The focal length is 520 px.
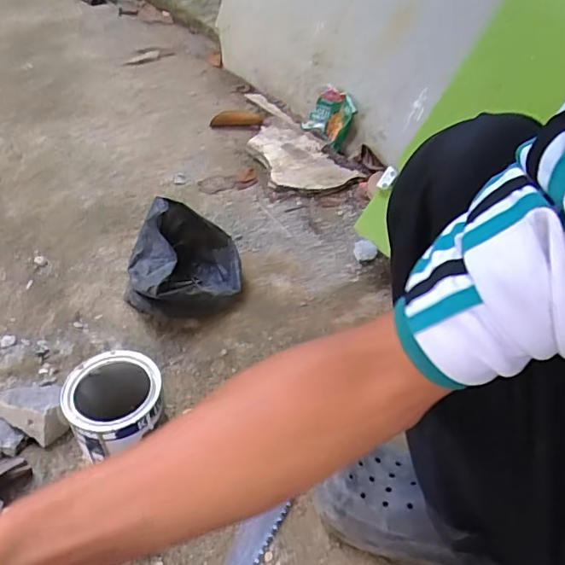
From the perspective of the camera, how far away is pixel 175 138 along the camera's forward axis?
49.60 inches

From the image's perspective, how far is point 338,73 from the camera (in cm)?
138.5

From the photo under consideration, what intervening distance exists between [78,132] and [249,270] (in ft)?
2.015

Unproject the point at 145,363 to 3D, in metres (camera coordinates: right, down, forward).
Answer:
(-0.167, 0.099, 0.634)

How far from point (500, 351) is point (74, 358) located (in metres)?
0.657

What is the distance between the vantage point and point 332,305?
2.895 feet

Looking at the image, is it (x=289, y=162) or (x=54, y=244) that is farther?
(x=289, y=162)

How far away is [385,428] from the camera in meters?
0.330

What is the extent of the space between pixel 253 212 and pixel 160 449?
0.799m

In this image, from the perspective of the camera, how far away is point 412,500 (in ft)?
1.878

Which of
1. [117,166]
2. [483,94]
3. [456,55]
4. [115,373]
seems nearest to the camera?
[115,373]

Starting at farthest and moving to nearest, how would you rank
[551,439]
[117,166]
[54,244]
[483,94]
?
1. [117,166]
2. [54,244]
3. [483,94]
4. [551,439]

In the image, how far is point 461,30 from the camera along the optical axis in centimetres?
126.1

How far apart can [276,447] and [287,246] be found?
708 mm

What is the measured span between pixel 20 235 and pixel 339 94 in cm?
78.7

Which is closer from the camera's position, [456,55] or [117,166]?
[117,166]

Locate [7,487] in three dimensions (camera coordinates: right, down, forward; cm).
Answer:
(-33.6, 25.1, 63.4)

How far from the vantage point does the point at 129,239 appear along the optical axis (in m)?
0.971

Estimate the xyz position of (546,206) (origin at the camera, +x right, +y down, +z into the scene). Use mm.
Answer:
(131, -37, 257)

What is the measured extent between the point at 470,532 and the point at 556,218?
38.7 cm

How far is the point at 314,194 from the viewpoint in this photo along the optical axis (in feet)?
3.667

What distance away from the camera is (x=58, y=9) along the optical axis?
1.858 m

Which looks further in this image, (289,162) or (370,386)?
(289,162)
